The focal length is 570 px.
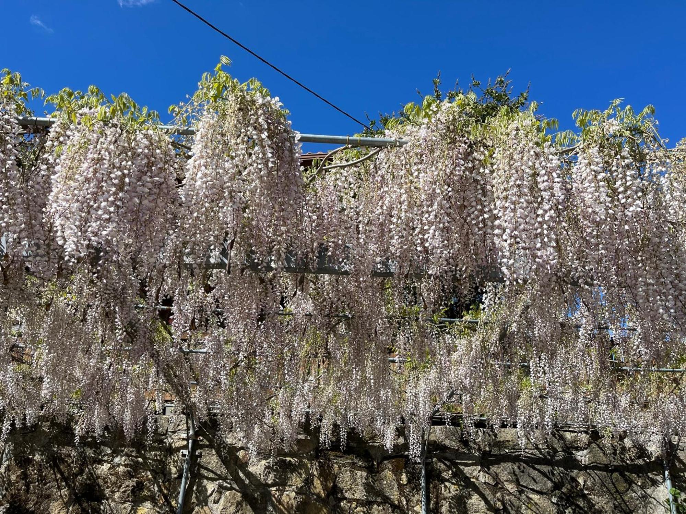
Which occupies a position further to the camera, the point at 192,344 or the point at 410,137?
the point at 192,344

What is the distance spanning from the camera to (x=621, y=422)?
7418 mm

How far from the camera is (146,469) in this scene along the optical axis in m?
7.37

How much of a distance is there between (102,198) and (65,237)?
0.32 m

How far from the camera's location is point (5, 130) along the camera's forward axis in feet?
9.16

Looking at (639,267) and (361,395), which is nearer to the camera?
(639,267)

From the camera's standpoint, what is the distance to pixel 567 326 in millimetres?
5438

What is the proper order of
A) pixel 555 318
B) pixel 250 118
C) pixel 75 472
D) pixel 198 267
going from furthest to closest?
pixel 75 472 → pixel 555 318 → pixel 198 267 → pixel 250 118

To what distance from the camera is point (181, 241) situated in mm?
3129

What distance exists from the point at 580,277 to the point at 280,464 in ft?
17.5

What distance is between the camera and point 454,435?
7.80m

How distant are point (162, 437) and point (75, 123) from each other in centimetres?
582

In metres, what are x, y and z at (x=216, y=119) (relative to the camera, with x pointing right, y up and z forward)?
(-0.60, 0.66, 2.73)

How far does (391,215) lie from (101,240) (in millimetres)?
1543

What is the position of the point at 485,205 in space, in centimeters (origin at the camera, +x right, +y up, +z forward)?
(73, 27, 292)

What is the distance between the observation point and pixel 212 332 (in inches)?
213

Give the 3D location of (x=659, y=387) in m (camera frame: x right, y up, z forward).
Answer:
(4.23, -1.74, 7.59)

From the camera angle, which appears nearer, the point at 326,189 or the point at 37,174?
the point at 37,174

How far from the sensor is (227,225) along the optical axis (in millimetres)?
2951

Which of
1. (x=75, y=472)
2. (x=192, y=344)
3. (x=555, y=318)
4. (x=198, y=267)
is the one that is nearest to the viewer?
(x=198, y=267)

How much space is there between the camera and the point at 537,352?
5.90m

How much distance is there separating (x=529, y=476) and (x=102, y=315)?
19.7 ft

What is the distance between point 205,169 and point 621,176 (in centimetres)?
198
